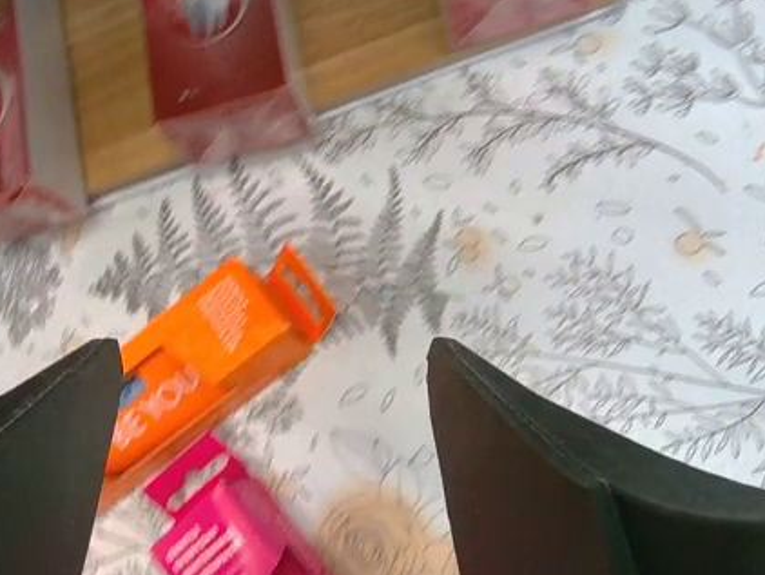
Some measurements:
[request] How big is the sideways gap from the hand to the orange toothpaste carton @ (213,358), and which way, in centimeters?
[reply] 2.3 cm to the left
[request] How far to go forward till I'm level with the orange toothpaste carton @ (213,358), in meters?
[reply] 0.061 m
